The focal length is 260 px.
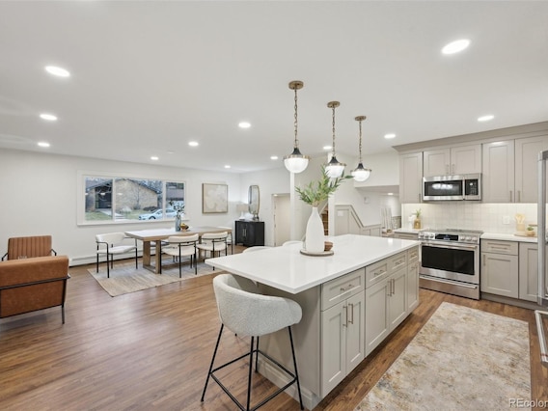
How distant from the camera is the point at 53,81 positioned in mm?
2192

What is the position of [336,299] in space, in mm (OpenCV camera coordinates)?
(436, 670, 1845)

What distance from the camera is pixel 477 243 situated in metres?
3.90

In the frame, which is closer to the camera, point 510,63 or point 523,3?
point 523,3

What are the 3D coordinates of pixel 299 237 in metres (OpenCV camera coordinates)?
(0.63, 0.82, 6.54)

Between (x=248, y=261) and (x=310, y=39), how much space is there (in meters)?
1.71

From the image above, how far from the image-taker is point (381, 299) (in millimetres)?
2432

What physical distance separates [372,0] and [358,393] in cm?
258

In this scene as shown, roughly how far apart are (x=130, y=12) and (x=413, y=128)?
3.73m

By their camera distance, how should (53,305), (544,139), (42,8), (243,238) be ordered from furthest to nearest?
(243,238) > (544,139) > (53,305) > (42,8)

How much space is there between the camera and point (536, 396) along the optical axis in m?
1.99

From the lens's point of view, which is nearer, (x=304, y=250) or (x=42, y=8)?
(x=42, y=8)

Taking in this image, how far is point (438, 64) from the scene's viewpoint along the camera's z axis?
6.83 ft

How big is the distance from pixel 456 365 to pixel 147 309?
11.3ft

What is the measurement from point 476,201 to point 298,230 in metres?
3.52

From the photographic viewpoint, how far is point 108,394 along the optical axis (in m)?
1.85

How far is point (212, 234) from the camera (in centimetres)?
533

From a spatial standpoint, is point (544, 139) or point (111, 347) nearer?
point (111, 347)

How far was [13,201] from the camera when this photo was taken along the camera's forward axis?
4.79 m

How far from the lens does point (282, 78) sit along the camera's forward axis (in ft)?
7.41

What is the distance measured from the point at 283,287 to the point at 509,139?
4.39m

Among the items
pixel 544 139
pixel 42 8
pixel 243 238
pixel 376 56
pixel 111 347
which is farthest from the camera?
pixel 243 238

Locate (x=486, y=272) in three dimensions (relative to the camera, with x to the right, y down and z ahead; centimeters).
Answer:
(308, 98, 388)
